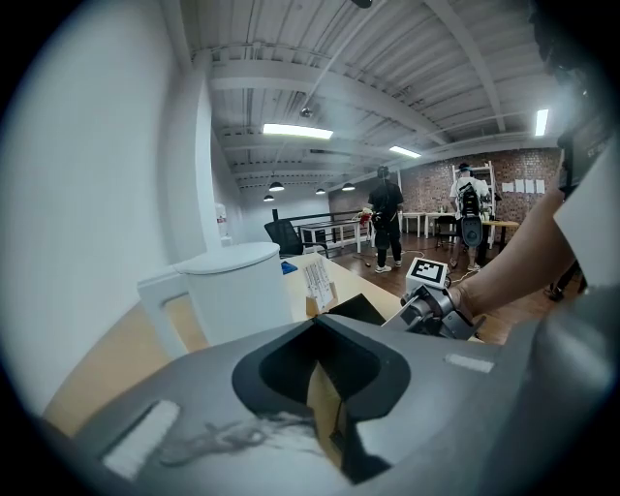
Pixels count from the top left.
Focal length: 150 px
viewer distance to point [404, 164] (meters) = 4.2
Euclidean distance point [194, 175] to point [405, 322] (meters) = 1.3
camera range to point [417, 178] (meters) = 4.0
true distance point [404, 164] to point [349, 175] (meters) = 2.0
